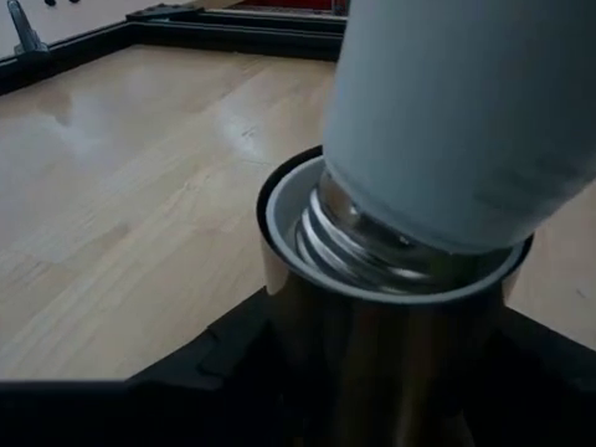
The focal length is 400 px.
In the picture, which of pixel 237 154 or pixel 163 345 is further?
pixel 237 154

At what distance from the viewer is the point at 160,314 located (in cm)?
15.2

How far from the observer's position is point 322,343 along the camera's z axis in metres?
0.067

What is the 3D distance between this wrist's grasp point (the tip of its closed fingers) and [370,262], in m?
0.046

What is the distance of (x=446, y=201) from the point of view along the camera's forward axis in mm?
53

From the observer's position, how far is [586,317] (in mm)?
136

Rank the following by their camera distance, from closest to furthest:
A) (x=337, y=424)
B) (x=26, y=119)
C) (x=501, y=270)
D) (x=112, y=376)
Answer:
1. (x=501, y=270)
2. (x=337, y=424)
3. (x=112, y=376)
4. (x=26, y=119)

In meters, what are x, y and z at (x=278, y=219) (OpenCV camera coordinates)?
(-0.003, -0.001, 0.074)

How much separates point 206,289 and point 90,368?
0.046 metres

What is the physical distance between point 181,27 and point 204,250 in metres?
0.332

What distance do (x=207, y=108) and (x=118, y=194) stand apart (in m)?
0.113

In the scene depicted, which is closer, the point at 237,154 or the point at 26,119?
the point at 237,154

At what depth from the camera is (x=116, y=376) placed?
0.133 m

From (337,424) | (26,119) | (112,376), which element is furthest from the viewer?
(26,119)

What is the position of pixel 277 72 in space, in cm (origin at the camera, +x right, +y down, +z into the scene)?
(-1.8, -13.3, 35.6)

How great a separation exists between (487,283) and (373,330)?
0.061 ft

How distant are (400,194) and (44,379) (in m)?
0.135

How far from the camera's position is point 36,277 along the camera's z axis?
17.2cm

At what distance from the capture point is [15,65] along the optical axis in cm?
35.6

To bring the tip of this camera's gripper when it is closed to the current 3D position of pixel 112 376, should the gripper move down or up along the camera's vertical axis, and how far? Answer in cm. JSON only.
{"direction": "down", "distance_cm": 3.0}

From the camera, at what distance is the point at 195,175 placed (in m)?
0.227

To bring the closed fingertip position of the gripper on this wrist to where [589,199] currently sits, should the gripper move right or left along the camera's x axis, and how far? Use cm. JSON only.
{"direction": "right", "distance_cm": 12.7}

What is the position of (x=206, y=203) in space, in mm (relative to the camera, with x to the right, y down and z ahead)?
(-45, -10, 205)

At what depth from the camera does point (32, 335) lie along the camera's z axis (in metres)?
0.148

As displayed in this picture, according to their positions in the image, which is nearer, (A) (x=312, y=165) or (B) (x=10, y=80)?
(A) (x=312, y=165)

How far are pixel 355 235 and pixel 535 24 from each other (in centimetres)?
3.8

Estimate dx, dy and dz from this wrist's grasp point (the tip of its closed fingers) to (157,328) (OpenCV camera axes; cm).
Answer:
(-6.8, 1.8, 3.8)
